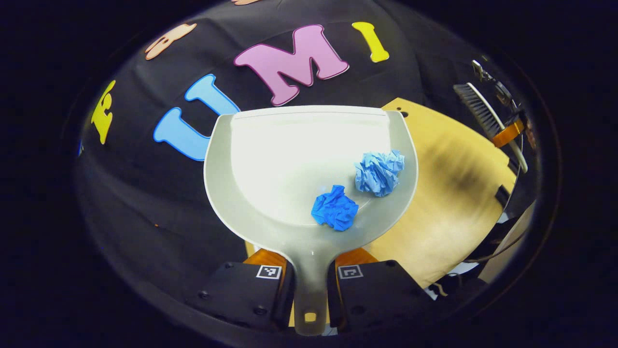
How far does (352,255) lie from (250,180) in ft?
0.364

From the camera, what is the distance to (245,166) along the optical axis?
13.5 cm

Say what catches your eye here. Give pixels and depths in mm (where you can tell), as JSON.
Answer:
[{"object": "dustpan", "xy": [289, 159], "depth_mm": 136}, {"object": "wooden desktop", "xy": [449, 193]}]

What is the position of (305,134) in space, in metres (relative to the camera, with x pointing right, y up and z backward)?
(-0.003, 0.044, -0.136)

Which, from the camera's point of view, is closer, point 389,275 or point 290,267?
point 389,275

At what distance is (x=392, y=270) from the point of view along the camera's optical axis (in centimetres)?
6.3

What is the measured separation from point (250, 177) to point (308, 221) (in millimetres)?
69

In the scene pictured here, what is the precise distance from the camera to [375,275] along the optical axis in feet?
0.203

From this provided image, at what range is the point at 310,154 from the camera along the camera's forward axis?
136mm

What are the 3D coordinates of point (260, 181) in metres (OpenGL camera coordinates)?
(-0.043, -0.005, -0.134)

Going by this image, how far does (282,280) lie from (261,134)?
135 millimetres

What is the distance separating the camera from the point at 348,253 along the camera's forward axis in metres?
0.098

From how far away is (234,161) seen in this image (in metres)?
0.136

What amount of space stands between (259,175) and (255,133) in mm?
47

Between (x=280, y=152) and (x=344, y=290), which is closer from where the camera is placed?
(x=344, y=290)

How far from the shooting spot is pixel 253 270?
69mm

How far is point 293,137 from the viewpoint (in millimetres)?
136
